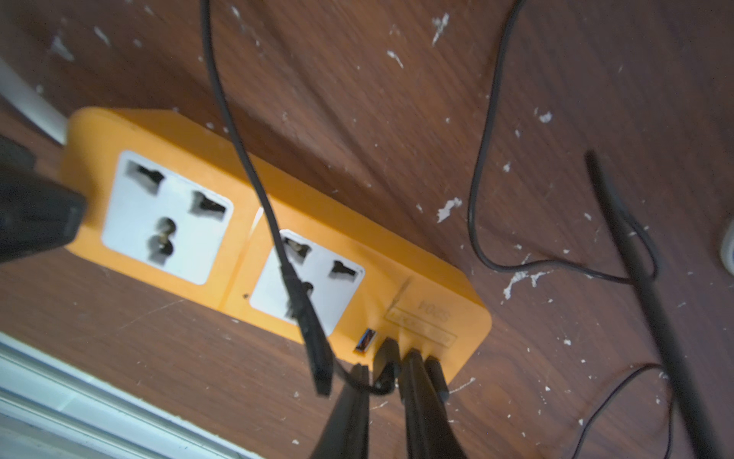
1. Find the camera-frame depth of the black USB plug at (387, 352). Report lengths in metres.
0.101 metres
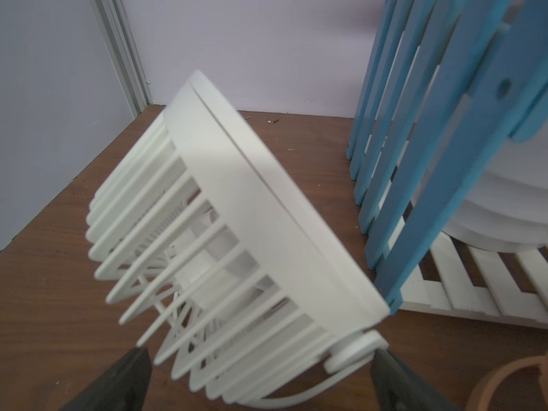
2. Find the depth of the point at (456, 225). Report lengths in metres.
0.200 metres
